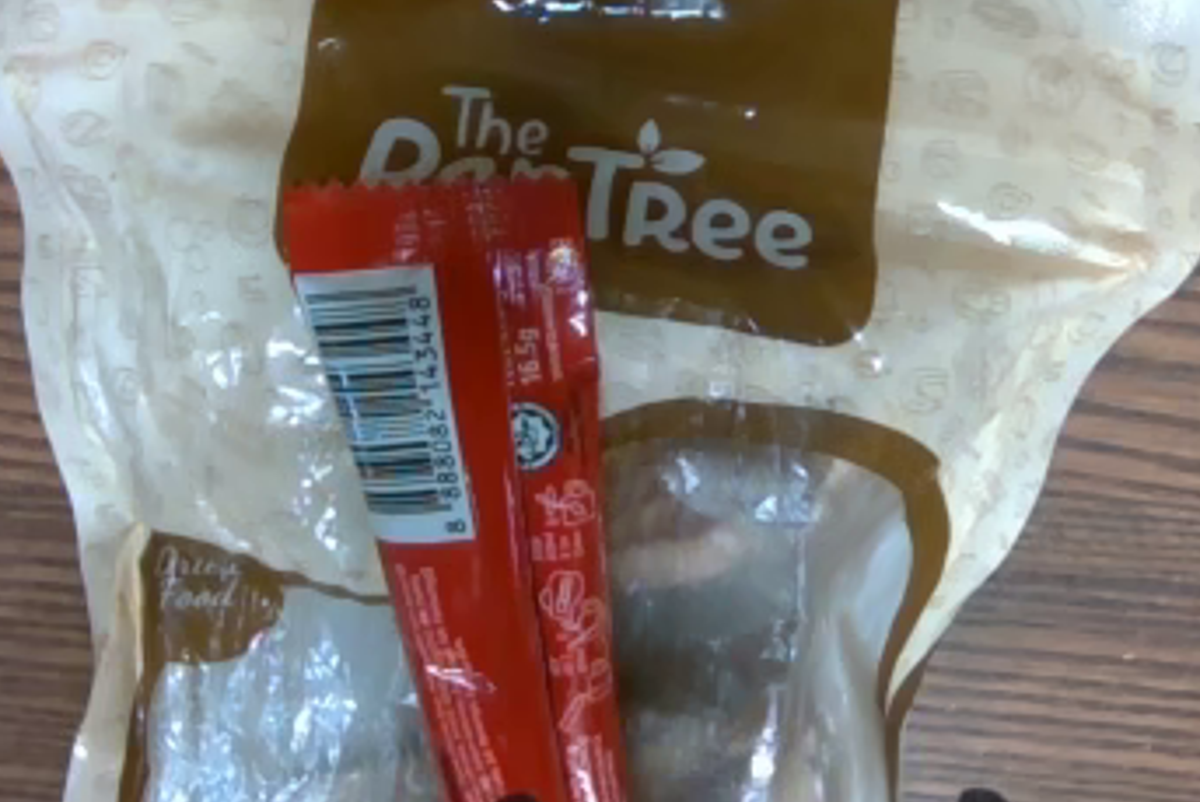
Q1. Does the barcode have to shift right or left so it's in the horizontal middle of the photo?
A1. right

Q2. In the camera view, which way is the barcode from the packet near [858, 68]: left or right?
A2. left

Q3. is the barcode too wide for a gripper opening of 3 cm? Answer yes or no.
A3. no

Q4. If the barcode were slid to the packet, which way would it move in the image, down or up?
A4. up

